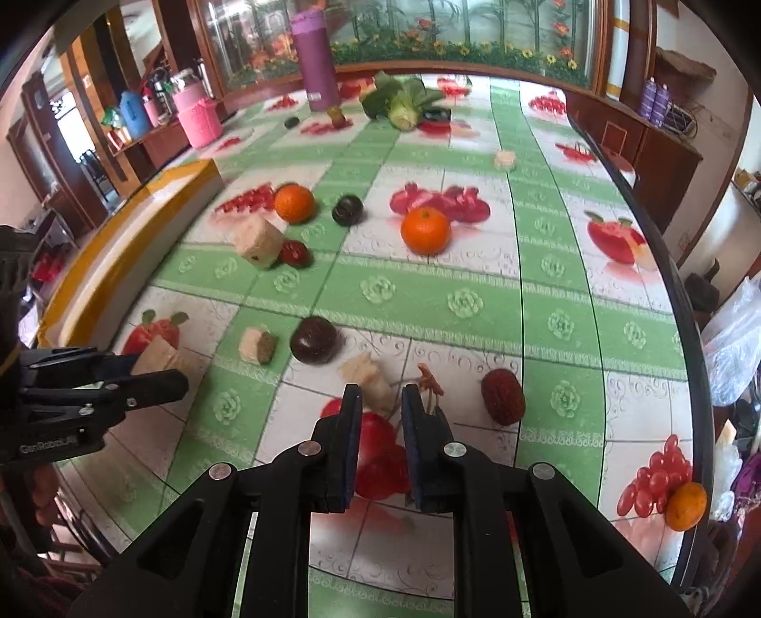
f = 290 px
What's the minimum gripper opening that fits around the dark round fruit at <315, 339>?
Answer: 2.5 cm
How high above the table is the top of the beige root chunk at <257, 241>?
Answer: 3.6 cm
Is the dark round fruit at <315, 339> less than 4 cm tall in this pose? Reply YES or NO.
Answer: YES
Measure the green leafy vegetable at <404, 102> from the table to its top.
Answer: 6.1 cm
